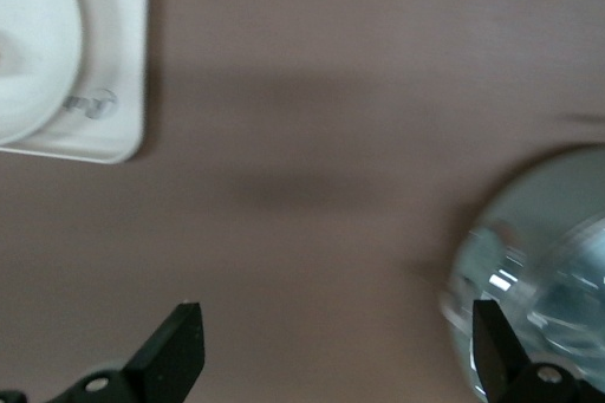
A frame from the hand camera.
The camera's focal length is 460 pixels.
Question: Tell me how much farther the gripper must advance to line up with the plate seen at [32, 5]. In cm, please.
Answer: 23.7

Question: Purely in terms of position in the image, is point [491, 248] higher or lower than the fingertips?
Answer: higher

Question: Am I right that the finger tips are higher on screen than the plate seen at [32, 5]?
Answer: no

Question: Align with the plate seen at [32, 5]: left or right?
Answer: left

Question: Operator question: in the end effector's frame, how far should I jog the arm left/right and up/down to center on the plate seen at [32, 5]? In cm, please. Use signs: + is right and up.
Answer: (-26.8, 14.9)

